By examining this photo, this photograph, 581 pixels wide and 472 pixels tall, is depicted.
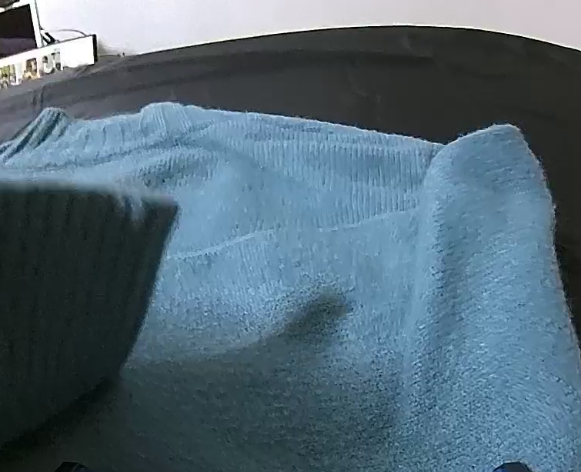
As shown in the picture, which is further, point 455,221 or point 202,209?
point 202,209

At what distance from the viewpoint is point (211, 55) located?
38.4 cm

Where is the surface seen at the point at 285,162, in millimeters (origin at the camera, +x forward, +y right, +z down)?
(214, -2, -34)

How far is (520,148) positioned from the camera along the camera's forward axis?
0.16 m

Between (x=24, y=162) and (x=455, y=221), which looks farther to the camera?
(x=24, y=162)

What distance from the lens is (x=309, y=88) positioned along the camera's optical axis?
0.31m

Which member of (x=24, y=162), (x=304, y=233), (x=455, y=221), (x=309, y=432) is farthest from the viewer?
(x=24, y=162)

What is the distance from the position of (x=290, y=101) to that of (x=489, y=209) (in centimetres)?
18.3

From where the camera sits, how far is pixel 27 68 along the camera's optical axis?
81.6 cm

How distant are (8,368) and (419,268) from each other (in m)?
0.12

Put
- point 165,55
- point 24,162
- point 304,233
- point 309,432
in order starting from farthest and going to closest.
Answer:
point 165,55 → point 24,162 → point 304,233 → point 309,432

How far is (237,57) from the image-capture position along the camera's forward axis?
0.37m

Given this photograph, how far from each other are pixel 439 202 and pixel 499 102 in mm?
186

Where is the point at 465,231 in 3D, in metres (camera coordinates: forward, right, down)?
(0.142, 0.054, -0.003)

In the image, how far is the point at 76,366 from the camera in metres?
0.11

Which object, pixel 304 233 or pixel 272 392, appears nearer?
pixel 272 392

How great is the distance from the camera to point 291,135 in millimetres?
231

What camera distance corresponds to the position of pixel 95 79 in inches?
15.14

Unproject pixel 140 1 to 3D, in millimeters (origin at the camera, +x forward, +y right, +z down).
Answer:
(945, -326, -539)

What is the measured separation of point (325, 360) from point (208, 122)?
16.5cm

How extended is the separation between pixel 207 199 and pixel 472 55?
0.28 metres

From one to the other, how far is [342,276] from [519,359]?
6.5 centimetres

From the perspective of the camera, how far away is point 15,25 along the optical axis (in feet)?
2.83
